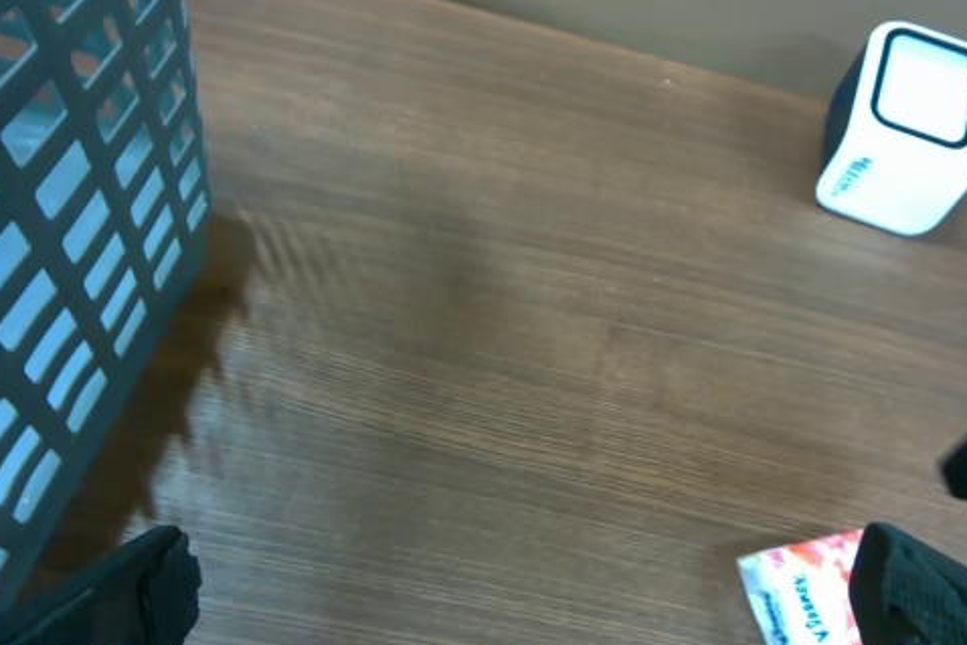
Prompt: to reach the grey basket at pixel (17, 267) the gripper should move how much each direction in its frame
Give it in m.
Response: Left by 0.150 m, up by 0.004 m, forward by 0.110 m

